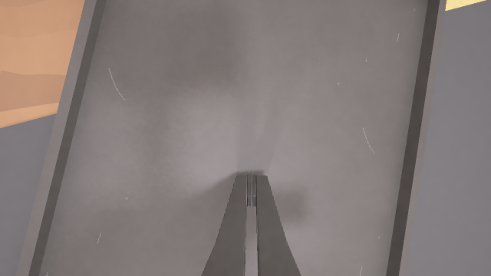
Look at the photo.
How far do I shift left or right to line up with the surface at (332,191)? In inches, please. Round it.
Just about 2 in to the right.

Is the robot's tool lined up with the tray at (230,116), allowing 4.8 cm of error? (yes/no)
yes

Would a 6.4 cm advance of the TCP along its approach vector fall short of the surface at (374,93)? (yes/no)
no

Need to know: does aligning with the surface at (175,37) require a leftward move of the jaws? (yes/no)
yes

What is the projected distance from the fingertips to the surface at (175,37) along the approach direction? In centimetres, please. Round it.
3 cm in the pointing direction.

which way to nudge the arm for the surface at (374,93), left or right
Right!

